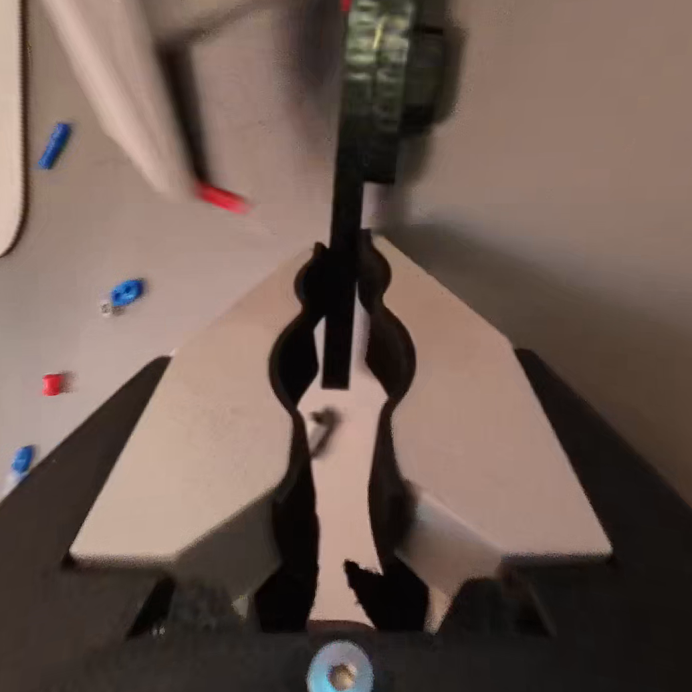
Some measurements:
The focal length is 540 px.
I want to know how far the point at [307, 81] is from the camera. Measure in cm. 15.6 cm.
What's the depth to the thin black Lego beam seen at [346, 218]? Measure in cm. Close to 13.7 cm.
What distance is the point at [278, 196] from the camera at? Measure in cm. Roughly 16.7 cm from the viewpoint.
Range to the grey table seen at [675, 79]? Measure in cm. That's 10.8 cm.
